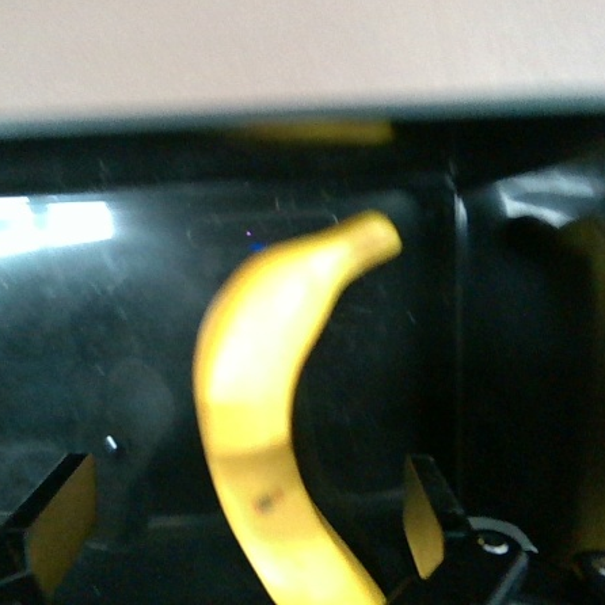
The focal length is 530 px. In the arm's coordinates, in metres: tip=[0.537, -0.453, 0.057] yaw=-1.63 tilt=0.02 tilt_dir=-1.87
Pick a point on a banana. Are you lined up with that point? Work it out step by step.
Banana: pixel (258, 415)
Going straight down, the gripper lands at: (252, 456)
Error right in the image ≈ 0.002 m
Error up in the image ≈ 0.014 m
Image right, in the arm's axes = (cos(yaw), sin(yaw)) = (cos(-1.63), sin(-1.63)) = (-0.059, -0.998)
Image up, in the arm's axes = (-sin(yaw), cos(yaw)) = (0.998, -0.059)
Move = error right × image right + error up × image up = 0.002 × (-0.059, -0.998) + 0.014 × (0.998, -0.059) = (0.014, -0.003) m
Goal = tip + move = (0.537, -0.453) + (0.014, -0.003) = (0.551, -0.456) m
Distance to move = √(0.014² + (-0.003)²) = 0.014 m
Lined up (within 0.02 m)? 0.014 < 0.02, so yes
